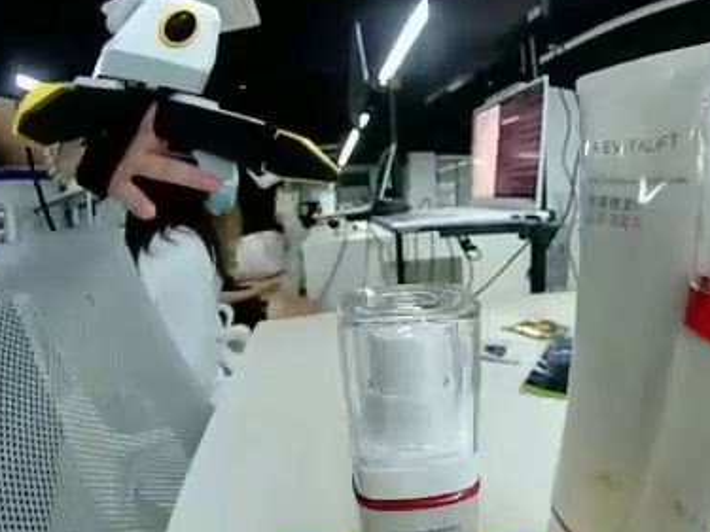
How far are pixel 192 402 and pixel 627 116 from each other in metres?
0.33

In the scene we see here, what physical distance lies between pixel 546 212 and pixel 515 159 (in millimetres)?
132

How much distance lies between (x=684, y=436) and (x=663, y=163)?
0.07m

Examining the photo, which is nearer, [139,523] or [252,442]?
[139,523]

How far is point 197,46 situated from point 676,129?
0.26 meters

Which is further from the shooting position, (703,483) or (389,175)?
(389,175)

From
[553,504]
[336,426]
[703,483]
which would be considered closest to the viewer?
[703,483]

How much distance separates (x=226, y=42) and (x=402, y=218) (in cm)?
367.0

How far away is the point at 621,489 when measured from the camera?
0.259 ft

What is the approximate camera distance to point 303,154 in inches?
8.85

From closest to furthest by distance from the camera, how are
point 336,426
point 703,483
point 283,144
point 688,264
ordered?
point 703,483 → point 688,264 → point 283,144 → point 336,426

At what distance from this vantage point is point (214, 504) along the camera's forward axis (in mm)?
180

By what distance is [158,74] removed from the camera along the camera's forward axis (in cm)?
21.6

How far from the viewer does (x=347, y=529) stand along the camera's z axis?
157mm

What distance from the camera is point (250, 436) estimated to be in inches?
9.89

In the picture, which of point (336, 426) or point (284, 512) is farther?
point (336, 426)

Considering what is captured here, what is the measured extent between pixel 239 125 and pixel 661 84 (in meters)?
0.22

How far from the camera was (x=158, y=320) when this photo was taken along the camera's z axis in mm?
304

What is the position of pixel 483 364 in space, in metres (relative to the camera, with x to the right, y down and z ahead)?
(0.116, 0.087, 0.338)

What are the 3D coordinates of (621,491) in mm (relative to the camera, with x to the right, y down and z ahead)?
(73, 60, 79)

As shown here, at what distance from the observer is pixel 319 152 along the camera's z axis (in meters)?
0.23

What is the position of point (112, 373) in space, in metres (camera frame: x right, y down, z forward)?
(-0.171, 0.062, 0.233)

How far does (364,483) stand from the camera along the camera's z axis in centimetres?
7.7
